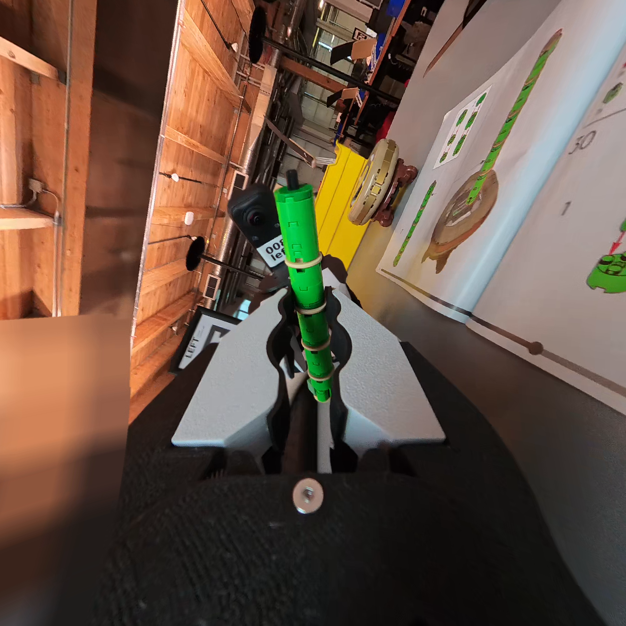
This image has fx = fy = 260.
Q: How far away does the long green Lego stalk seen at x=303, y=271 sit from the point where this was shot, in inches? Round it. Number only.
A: 5
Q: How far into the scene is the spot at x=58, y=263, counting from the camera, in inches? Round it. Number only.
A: 111
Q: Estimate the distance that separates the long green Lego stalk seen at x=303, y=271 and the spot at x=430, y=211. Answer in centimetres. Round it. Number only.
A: 17
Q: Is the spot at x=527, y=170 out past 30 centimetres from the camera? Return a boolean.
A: False
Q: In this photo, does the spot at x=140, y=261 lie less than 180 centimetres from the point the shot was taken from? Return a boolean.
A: False
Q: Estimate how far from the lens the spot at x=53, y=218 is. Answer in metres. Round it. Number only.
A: 2.57
